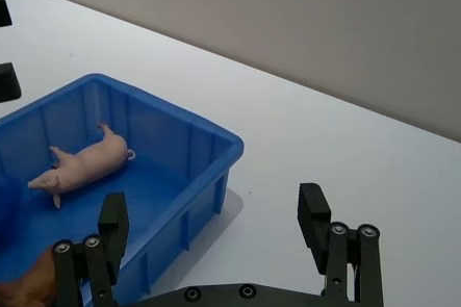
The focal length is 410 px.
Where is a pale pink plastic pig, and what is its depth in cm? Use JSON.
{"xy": [85, 163], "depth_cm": 36.1}
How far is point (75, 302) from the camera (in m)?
0.125
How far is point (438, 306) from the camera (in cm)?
30.2
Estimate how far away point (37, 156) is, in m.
0.374
